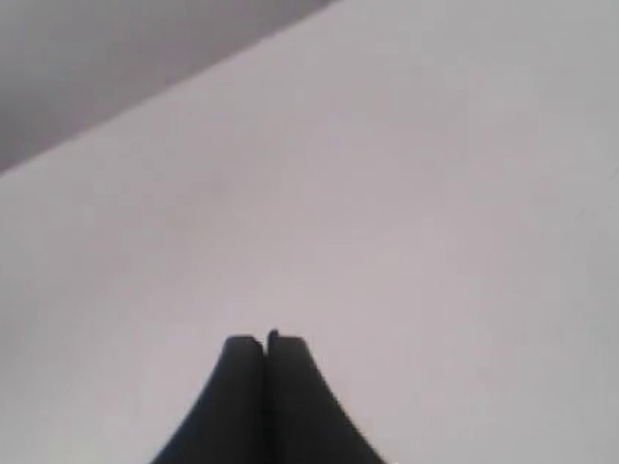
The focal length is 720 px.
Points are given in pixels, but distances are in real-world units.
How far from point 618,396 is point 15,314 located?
0.383 meters

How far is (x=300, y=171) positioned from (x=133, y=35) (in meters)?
0.495

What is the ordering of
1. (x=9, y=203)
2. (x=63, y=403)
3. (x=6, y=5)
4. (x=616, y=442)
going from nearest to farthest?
(x=616, y=442)
(x=63, y=403)
(x=9, y=203)
(x=6, y=5)

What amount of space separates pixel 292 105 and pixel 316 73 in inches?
1.30

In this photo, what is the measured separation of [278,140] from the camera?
1.705 ft

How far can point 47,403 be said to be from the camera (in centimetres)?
45.6

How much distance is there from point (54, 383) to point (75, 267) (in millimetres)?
86

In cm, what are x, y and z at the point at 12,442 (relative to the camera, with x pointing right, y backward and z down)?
(-18.6, -44.8, 13.2)

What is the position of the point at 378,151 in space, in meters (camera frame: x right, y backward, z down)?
(0.047, -0.489, -0.055)

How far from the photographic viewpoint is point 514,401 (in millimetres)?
376

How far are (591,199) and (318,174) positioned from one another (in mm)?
169

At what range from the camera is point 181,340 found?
1.485 ft

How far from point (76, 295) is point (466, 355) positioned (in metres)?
0.267

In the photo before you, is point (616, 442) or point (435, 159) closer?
point (616, 442)

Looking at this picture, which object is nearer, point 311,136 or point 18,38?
point 311,136

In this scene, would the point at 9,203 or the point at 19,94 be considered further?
the point at 19,94

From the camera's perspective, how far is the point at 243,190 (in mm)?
504

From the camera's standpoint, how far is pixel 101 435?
433 millimetres

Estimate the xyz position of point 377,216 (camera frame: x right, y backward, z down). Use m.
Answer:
(0.043, -0.461, -0.010)

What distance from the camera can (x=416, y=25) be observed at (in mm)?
541

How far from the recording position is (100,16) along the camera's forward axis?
2.845 ft

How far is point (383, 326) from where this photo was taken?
1.375 feet

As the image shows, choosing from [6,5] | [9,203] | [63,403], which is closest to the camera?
[63,403]
